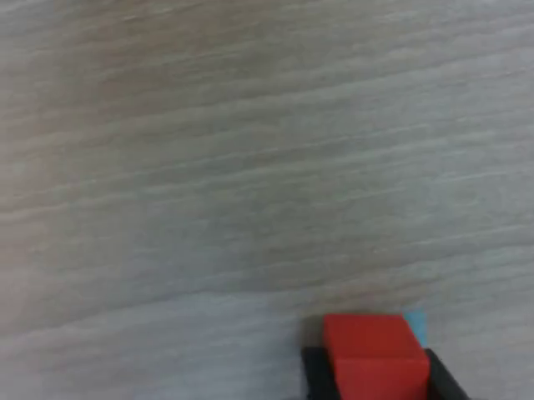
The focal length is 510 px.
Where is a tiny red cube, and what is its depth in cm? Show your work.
Pixel: (380, 362)
Endpoints: (329, 357), (426, 357)
Span in the image = 426 - 329 = 97 px
True span ~ 2.6 cm
Depth = focal length * true span / span in the image = 510 * 2.6 / 97 = 13.7 cm
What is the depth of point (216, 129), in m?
0.150
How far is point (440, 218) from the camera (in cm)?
15.8
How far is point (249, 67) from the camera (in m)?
0.145
